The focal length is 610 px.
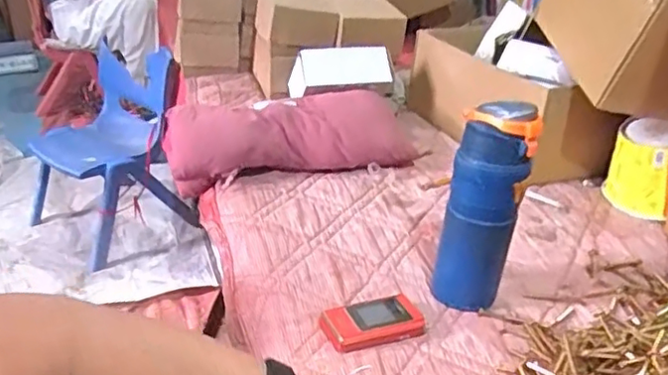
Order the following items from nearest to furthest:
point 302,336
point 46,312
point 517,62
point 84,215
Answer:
1. point 46,312
2. point 302,336
3. point 517,62
4. point 84,215

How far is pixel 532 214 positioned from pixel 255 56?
25.81 inches

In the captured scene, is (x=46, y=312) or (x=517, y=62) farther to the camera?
(x=517, y=62)

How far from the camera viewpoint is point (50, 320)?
1.014ft

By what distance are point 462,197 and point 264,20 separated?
2.370ft

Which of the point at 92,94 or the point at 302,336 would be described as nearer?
the point at 302,336

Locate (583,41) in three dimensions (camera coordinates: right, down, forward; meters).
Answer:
(0.370, -0.217, 0.973)

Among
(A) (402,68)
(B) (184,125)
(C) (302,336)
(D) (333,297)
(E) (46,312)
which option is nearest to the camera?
(E) (46,312)

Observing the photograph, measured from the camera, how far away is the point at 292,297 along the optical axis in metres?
0.687

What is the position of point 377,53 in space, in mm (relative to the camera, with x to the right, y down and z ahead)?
(74, -235, 1109)

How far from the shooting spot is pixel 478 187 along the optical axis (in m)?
0.642

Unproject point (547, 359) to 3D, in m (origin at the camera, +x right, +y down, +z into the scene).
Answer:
(0.207, 0.169, 0.608)

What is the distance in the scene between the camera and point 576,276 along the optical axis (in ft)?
2.516

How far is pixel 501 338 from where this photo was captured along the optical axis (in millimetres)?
652

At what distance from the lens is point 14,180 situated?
5.521ft

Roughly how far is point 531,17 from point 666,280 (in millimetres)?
484

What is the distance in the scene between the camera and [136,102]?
160.6cm

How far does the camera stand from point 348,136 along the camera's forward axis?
97.5 cm

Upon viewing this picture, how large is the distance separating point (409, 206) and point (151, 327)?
0.593 m

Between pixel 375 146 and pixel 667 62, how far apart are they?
1.303 feet

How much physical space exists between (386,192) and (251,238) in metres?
0.235

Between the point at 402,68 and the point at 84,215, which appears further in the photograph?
the point at 84,215

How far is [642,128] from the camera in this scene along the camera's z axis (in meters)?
0.947
